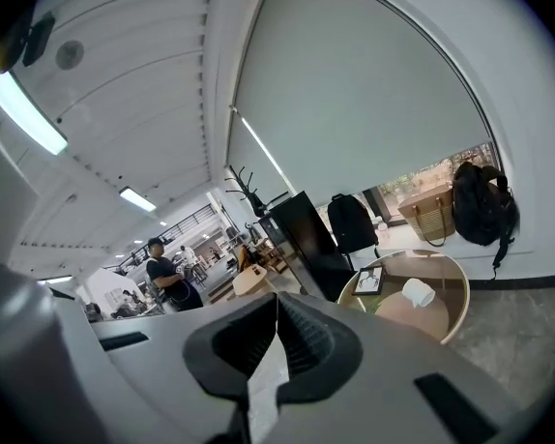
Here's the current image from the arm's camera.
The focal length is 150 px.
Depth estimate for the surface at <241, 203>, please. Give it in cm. approx. 352.8 cm
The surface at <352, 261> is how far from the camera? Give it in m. approx. 1.316 m
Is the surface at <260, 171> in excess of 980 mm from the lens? yes
